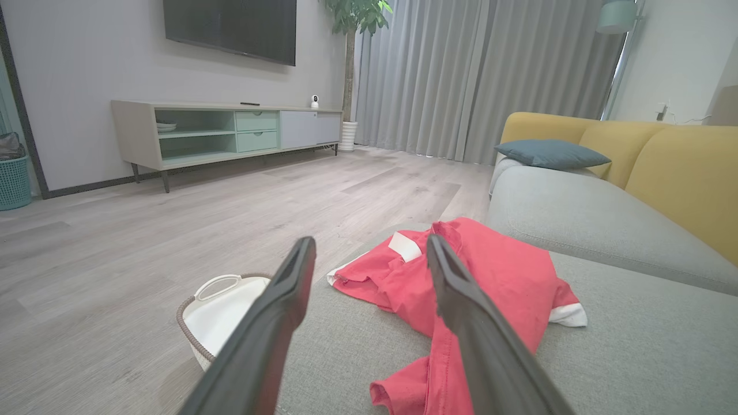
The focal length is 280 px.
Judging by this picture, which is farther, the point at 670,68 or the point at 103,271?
the point at 670,68

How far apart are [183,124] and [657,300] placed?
7.343 feet

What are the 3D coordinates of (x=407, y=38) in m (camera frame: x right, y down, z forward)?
(0.486, -2.355, 3.595)

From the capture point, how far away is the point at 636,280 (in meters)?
0.430

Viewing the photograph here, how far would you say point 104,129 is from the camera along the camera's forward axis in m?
1.553

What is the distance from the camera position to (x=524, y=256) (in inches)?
13.59

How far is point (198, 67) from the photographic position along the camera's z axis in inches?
76.35

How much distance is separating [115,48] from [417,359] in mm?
2202

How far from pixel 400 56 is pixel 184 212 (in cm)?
339.2

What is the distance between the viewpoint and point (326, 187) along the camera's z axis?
2058mm

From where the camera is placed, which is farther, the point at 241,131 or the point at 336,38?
the point at 336,38

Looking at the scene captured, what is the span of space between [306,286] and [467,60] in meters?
4.028

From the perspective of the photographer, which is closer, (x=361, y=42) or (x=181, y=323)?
(x=181, y=323)

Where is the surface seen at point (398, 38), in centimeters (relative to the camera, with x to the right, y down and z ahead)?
(37.9, -238.0, 363.4)

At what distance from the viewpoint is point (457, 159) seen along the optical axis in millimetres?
3755

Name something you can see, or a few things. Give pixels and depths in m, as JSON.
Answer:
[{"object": "garment", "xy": [496, 276], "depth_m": 0.297}]

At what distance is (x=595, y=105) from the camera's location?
3010mm

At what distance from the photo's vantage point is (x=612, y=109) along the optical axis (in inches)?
107.22
